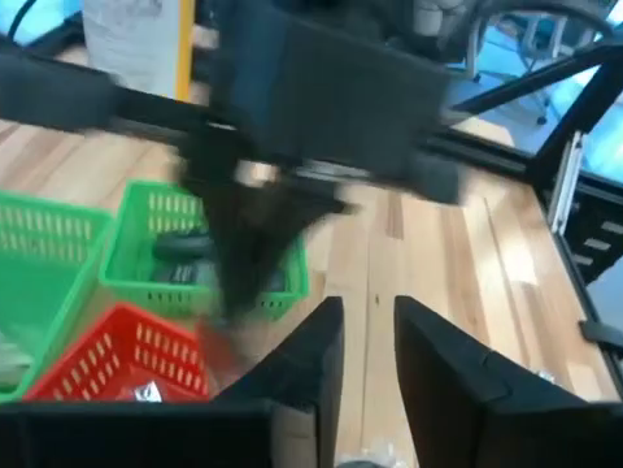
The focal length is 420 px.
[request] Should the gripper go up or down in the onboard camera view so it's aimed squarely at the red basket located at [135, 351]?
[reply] down
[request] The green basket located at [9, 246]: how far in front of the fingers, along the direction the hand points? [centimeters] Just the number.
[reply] 21.7
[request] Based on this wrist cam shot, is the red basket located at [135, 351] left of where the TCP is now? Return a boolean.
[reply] true
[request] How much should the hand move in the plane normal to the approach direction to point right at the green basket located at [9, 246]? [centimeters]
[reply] left: 27.5, down: 6.6
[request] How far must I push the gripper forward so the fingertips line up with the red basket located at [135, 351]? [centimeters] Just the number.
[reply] 15.7
